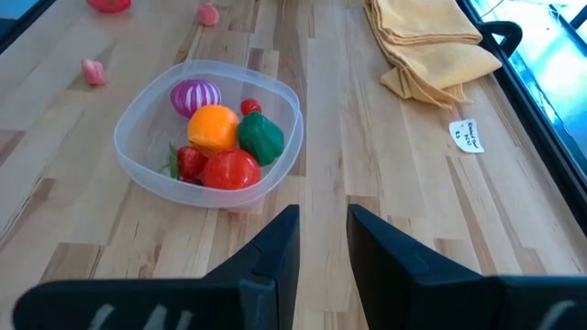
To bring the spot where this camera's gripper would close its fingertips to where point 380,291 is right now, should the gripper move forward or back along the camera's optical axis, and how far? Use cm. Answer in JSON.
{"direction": "back", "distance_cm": 3.6}

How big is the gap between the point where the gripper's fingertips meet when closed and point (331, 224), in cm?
19.9

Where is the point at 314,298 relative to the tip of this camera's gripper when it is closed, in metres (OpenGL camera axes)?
(0.004, -0.097, -0.152)

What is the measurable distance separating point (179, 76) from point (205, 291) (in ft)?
1.35

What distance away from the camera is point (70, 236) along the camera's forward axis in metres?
0.26

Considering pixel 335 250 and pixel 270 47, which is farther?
pixel 270 47

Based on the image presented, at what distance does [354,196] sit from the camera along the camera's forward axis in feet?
1.07

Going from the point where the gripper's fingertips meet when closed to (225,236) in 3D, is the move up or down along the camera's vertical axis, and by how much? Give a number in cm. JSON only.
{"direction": "down", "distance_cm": 4.7}

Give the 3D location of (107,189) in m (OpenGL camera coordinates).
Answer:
(-0.188, -0.022, -0.293)

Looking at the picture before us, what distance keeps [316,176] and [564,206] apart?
11.87 inches

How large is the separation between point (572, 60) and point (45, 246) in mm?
3914

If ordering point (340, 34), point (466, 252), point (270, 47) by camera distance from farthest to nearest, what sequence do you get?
point (340, 34), point (270, 47), point (466, 252)

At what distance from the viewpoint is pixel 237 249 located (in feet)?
0.90

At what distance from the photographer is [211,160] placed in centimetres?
28.5

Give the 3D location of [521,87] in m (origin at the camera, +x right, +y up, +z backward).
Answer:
(0.349, 0.125, -0.460)

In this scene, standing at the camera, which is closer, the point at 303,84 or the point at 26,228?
the point at 26,228

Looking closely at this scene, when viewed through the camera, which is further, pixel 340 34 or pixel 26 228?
pixel 340 34

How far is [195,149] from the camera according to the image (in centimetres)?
29.7

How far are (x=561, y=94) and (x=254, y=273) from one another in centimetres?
328.7

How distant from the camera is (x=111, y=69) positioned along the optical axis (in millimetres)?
387

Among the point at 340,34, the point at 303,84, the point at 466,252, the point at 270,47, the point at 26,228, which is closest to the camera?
the point at 26,228

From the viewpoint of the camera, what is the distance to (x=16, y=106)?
0.33 meters

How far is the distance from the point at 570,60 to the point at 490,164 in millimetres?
3474

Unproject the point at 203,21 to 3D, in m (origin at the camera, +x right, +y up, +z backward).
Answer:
(-0.150, 0.231, -0.468)

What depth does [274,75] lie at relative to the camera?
0.42 m

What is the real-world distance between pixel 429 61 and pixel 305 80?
206 millimetres

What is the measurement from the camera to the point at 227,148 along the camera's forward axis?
293mm
